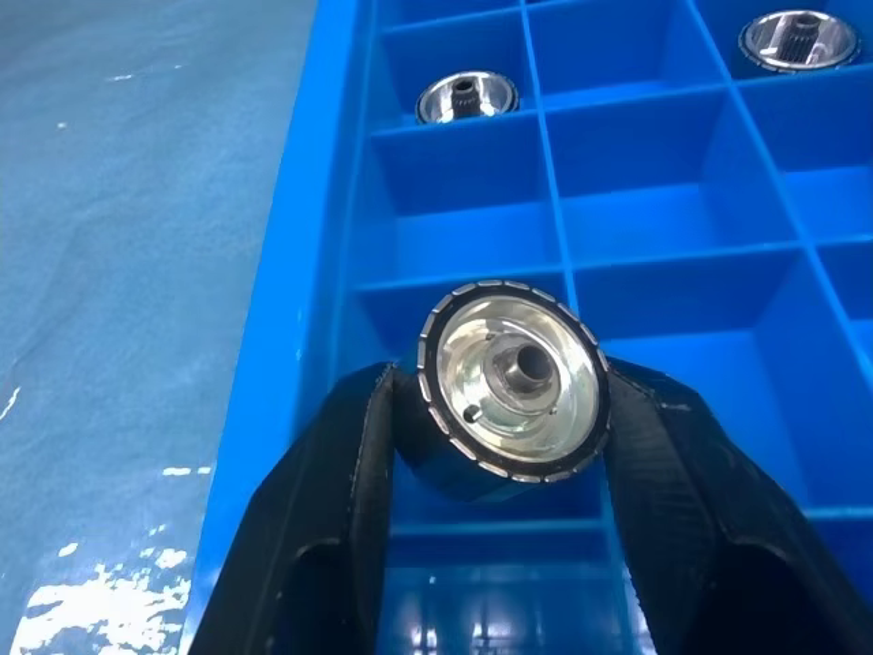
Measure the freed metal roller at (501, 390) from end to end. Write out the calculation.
Actual size ≈ 4.0 cm
Endpoints: (501, 281), (501, 497)
Size in the image = 497 − 281 = 216 px
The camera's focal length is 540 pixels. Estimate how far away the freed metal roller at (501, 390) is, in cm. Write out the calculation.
Depth = focal length × actual size / size in the image = 540 × 4.0 / 216 = 10.0 cm
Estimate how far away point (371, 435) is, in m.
0.082
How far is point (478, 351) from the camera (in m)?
0.097
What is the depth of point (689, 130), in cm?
16.4
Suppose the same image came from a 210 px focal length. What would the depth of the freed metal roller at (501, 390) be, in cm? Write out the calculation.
Depth = focal length × actual size / size in the image = 210 × 4.0 / 216 = 3.9 cm
